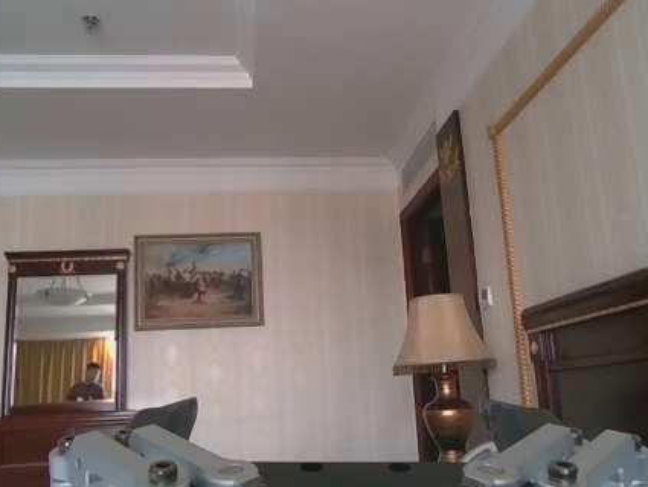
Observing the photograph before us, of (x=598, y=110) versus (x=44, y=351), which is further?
(x=44, y=351)

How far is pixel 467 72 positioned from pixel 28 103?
2.182 m

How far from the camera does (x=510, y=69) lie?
236.8cm

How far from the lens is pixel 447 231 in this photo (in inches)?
118.76

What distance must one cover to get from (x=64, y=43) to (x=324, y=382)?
231.6cm

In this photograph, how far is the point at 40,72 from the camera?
290.5 centimetres

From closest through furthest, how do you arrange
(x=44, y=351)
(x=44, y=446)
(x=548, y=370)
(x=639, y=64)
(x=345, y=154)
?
1. (x=639, y=64)
2. (x=548, y=370)
3. (x=44, y=446)
4. (x=44, y=351)
5. (x=345, y=154)

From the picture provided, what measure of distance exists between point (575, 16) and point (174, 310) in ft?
8.762

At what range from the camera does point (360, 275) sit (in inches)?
151.75

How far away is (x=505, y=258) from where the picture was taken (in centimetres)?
240.0

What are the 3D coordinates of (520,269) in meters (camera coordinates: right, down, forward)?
(0.744, 0.099, 2.275)

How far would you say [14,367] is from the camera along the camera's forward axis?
3410 mm

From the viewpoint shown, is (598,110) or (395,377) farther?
(395,377)

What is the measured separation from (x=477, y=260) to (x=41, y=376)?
8.350 ft

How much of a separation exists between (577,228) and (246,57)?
176.1cm

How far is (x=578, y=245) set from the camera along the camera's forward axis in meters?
1.890

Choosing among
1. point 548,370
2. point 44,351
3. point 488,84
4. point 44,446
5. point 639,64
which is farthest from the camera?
point 44,351

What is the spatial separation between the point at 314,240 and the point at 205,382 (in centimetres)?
112.3

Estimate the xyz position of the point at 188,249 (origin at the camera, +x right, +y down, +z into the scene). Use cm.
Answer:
(-84.9, 4.0, 374.9)

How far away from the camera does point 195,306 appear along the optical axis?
366.4cm

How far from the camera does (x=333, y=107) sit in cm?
334.0

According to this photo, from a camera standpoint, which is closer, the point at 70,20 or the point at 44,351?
the point at 70,20

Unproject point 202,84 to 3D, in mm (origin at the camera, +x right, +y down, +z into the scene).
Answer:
(-608, -791, 3019)
